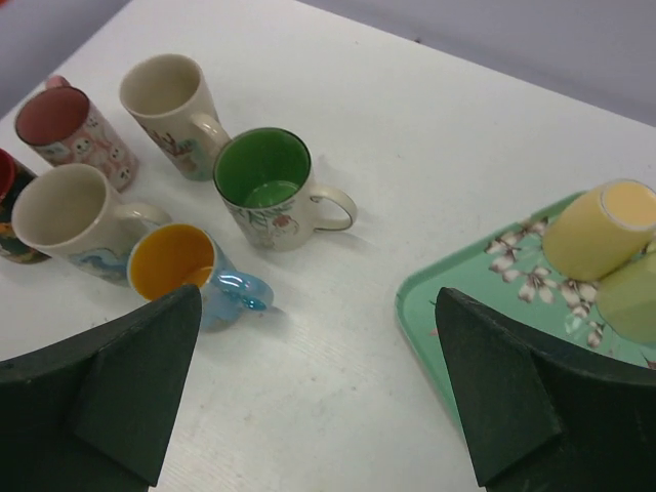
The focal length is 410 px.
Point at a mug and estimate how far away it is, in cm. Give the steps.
Pixel: (165, 92)
Endpoints: (153, 139), (208, 92)
Span in the image = √((208 - 153)² + (139 - 92)²) = 72 px
Real span ≈ 8.2 cm
Depth = focal length · real span / span in the image = 410 · 8.2 / 72 = 46.7 cm
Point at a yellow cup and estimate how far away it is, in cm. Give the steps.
Pixel: (607, 224)
Endpoints: (556, 268), (650, 189)
Span in the image = √((650 - 556)² + (268 - 189)²) = 123 px
Real span ≈ 11.7 cm
Depth = focal length · real span / span in the image = 410 · 11.7 / 123 = 39.0 cm
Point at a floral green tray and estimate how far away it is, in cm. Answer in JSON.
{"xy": [504, 271], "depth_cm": 46.1}
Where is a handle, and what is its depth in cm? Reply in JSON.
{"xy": [242, 287], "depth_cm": 37.3}
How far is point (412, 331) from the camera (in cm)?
44.2
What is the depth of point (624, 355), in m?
0.414
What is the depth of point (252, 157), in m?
0.466
